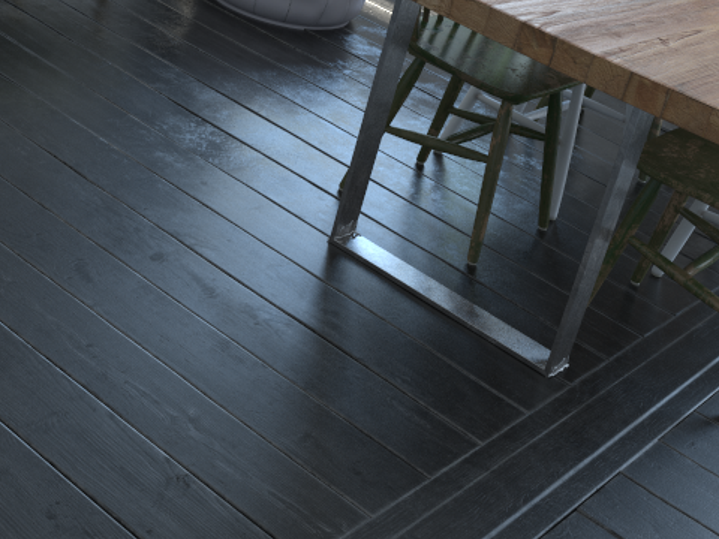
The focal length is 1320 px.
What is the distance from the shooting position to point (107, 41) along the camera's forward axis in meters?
3.82

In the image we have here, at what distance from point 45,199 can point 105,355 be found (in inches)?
22.8

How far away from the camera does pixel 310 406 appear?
2.50m

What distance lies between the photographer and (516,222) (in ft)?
11.3

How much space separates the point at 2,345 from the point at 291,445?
55 cm

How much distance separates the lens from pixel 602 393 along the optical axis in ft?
9.17

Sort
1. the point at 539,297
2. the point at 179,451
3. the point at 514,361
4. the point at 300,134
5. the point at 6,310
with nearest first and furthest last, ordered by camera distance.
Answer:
1. the point at 179,451
2. the point at 6,310
3. the point at 514,361
4. the point at 539,297
5. the point at 300,134

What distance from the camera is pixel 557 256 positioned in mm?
3320

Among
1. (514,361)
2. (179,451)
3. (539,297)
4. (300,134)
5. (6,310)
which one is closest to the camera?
(179,451)

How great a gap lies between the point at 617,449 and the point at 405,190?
3.42ft

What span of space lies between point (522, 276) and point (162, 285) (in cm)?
90

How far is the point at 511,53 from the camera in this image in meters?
3.22

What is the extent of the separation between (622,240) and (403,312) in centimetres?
51

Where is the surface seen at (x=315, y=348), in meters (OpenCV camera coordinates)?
(-0.09, 0.15, 2.68)

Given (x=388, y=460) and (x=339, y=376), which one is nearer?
(x=388, y=460)

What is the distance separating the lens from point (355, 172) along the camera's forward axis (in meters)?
3.00

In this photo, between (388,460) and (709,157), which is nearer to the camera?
(388,460)

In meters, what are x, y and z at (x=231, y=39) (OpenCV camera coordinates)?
(-0.40, -0.72, 4.09)

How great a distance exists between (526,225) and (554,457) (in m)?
1.00

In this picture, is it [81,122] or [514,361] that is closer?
[514,361]

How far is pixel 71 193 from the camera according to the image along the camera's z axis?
297 centimetres

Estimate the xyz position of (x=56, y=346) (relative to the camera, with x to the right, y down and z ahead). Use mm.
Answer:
(-550, 135, 2465)

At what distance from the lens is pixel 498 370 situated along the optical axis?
278 centimetres
